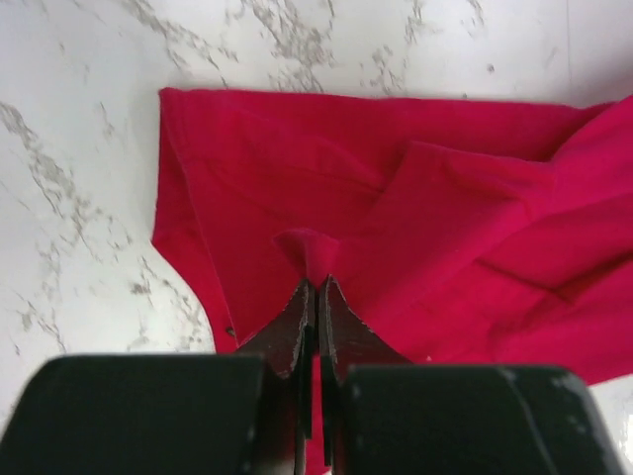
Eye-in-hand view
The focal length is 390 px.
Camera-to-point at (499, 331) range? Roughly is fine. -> It's roughly 27 cm from the lens.
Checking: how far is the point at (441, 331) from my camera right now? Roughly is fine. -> Roughly 27 cm from the viewpoint.
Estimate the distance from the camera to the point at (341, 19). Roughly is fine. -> Roughly 22 cm.
